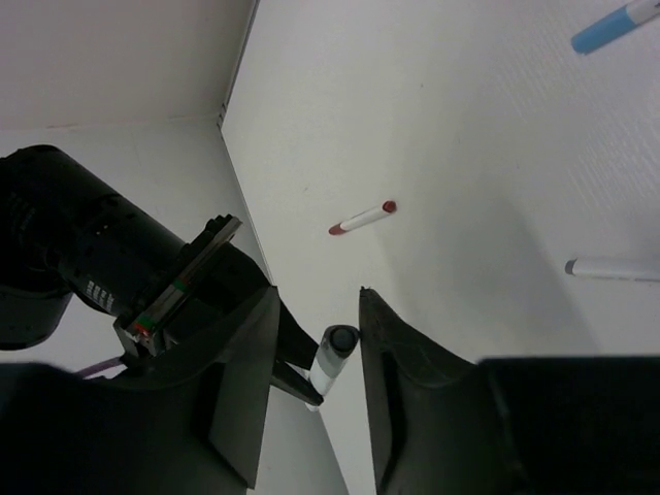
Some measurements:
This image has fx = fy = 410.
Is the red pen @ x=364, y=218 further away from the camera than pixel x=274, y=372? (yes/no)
yes
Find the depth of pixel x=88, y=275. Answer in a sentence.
The estimated depth of pixel x=88, y=275 from the camera is 20.8 centimetres.
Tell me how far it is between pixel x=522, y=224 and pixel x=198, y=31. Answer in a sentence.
The distance of pixel x=522, y=224 from pixel x=198, y=31 is about 65.8 centimetres.
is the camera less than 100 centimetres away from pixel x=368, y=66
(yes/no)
yes
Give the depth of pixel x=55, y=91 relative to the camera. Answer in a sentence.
Measured from the camera, pixel x=55, y=91 is 68.3 centimetres away.
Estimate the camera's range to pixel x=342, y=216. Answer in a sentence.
The estimated depth of pixel x=342, y=216 from the camera is 49.5 centimetres.
